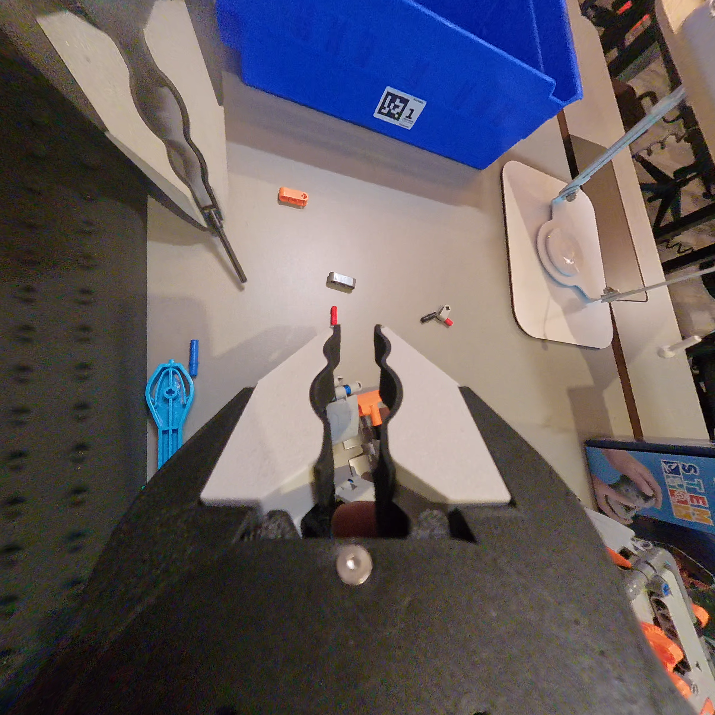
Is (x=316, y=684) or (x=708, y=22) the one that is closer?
(x=316, y=684)

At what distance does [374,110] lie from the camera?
277mm

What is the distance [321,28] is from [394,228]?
147 mm

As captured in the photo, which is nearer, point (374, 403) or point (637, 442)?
point (374, 403)

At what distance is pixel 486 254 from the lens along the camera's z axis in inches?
12.98

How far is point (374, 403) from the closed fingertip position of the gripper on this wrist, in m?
0.080

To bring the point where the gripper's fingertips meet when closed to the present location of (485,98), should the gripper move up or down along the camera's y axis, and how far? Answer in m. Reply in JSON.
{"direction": "up", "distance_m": 0.211}

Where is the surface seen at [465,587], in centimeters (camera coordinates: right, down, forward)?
(1.7, 3.6, 4.7)

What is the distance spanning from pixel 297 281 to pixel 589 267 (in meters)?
0.382

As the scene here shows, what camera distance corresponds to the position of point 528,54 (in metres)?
0.305

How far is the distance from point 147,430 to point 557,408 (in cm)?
37.5

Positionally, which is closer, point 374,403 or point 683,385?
point 374,403

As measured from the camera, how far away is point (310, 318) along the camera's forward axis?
0.240 meters

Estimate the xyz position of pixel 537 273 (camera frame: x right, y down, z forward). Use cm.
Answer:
(21.1, -9.8, 35.0)

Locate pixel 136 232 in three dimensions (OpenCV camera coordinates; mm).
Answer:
(-141, -80, 192)

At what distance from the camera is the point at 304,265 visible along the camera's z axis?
0.809 feet

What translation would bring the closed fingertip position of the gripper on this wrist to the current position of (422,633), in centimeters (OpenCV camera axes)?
(0.9, 5.4, -11.0)

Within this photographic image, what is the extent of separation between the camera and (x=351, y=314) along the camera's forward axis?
0.835 feet

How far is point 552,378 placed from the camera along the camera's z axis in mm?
332

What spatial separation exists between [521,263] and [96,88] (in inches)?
14.65

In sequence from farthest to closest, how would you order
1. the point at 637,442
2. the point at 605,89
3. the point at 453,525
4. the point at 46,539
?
the point at 605,89, the point at 637,442, the point at 46,539, the point at 453,525

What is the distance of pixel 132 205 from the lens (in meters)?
0.193

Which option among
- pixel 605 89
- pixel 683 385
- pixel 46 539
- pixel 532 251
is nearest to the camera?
pixel 46 539

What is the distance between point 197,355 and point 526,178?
1.400 ft

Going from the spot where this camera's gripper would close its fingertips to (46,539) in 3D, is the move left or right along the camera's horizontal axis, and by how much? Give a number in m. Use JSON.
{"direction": "left", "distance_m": 0.152}

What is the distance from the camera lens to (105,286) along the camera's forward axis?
0.575ft

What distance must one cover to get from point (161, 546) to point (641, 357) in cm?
54.6
